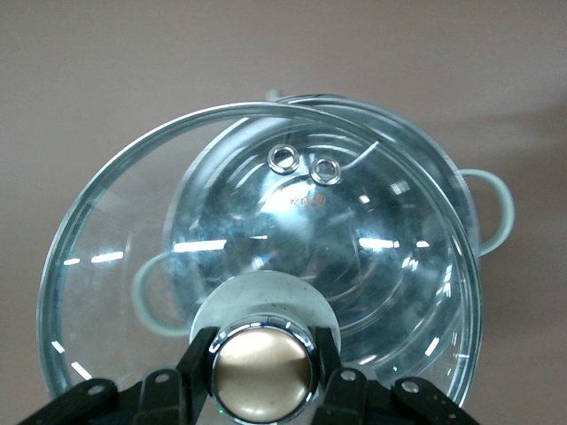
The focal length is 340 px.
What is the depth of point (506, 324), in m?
0.391
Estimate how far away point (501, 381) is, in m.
0.398
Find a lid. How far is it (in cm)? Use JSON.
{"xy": [294, 190], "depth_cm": 19.3}
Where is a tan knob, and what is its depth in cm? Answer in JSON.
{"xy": [262, 365], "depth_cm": 13.2}
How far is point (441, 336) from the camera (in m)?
0.194
